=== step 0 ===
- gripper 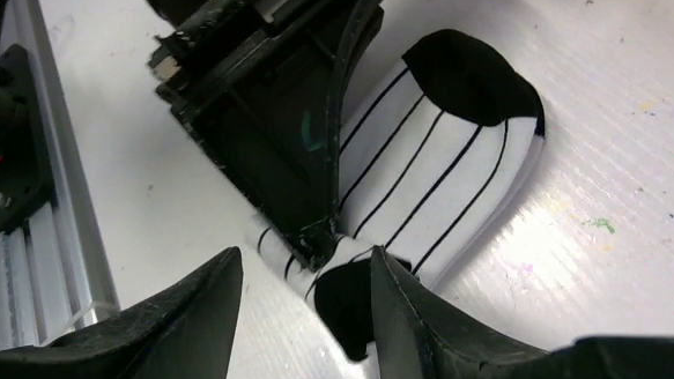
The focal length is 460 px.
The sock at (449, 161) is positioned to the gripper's right.
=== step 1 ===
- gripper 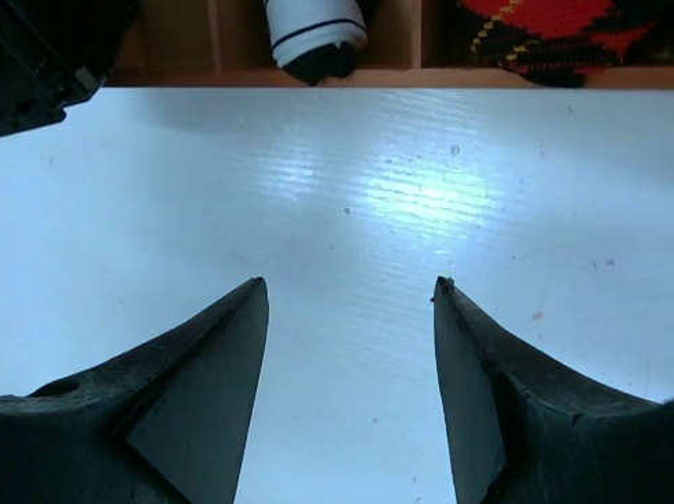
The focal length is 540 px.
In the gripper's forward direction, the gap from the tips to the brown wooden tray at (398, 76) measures eight centimetres.
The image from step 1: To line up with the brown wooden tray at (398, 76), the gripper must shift right.
